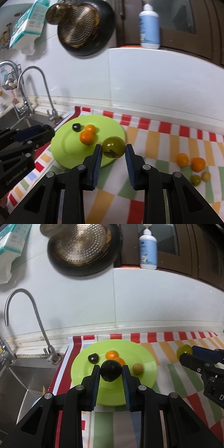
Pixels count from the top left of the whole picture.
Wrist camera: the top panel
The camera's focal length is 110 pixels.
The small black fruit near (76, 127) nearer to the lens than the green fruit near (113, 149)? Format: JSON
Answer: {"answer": false}
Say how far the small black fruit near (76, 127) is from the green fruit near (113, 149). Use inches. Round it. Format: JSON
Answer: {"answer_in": 9}
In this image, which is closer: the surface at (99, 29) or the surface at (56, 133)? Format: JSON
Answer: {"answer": "surface at (99, 29)"}
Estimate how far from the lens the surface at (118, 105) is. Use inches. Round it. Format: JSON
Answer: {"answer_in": 15}
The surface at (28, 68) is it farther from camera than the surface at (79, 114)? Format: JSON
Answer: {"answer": false}
